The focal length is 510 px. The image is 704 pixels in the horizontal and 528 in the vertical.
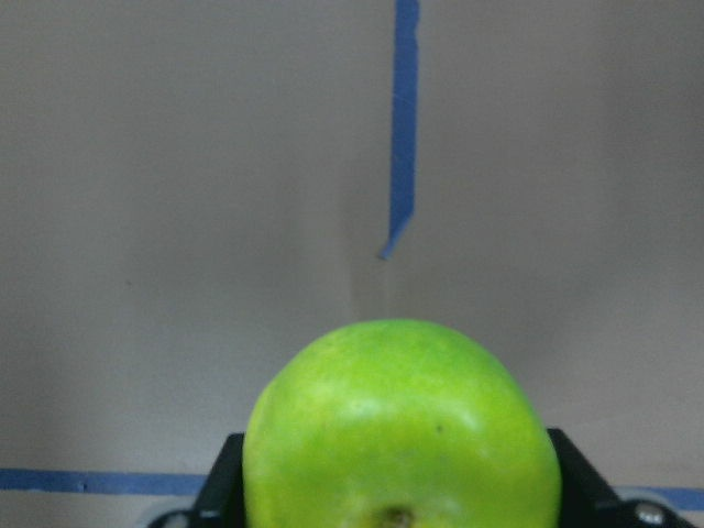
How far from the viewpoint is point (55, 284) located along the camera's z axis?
217 millimetres

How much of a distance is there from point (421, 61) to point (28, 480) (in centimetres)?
24.7

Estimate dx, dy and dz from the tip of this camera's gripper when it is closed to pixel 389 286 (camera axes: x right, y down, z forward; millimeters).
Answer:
(3, -48, 48)

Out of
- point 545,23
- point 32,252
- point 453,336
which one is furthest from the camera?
point 32,252

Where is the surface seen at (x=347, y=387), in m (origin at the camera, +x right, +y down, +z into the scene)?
(-0.002, 0.032, 0.133)

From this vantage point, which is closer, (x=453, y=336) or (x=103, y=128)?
(x=453, y=336)

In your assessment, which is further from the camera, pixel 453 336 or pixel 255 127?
pixel 255 127

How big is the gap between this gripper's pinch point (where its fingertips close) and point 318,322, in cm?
6.7

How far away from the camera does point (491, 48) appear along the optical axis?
198 millimetres

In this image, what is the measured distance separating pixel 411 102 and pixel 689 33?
108 millimetres

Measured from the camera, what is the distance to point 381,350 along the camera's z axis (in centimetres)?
14.6

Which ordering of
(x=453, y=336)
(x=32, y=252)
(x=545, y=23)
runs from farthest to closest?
(x=32, y=252) > (x=545, y=23) > (x=453, y=336)

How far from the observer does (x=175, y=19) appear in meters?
0.20

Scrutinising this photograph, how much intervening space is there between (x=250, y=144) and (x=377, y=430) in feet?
0.43

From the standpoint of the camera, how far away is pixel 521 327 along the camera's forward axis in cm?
20.6

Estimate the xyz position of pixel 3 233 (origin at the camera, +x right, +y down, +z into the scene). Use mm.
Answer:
(-149, -13, 217)

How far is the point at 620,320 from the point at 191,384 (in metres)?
0.18

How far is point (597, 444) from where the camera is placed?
20.8 cm

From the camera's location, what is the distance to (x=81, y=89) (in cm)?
21.0

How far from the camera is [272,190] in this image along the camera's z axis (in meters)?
0.21

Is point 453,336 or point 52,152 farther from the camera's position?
point 52,152

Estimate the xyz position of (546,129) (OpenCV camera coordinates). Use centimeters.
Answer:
(7.5, -5.3, 19.9)

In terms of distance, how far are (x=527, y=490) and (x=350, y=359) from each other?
55mm

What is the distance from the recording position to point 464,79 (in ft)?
0.66

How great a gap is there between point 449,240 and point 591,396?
3.37 inches

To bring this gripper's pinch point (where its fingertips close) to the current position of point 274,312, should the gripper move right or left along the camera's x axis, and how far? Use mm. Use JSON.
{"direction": "left", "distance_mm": 45}

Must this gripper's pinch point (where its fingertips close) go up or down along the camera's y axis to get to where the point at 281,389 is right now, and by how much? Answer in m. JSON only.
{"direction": "up", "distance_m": 0.022}
